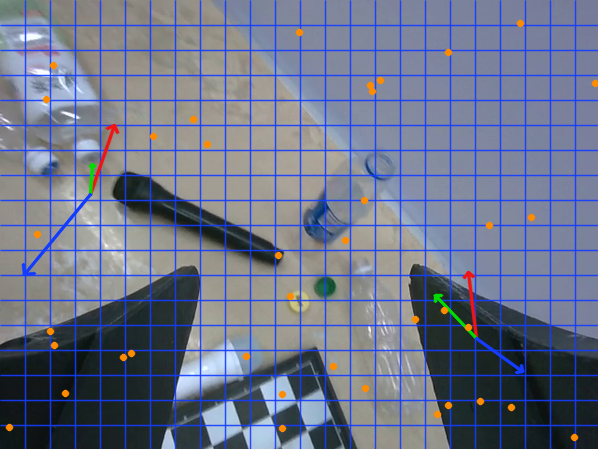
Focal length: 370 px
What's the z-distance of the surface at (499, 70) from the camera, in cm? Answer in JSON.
{"answer_cm": 42.7}
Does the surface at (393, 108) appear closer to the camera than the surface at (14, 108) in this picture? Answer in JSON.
{"answer": false}
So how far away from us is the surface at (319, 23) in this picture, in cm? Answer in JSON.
{"answer_cm": 57.2}
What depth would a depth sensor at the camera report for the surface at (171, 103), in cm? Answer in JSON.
{"answer_cm": 56.3}
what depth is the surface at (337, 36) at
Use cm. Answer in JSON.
{"answer_cm": 56.0}
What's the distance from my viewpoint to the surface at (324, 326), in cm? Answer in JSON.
{"answer_cm": 51.9}
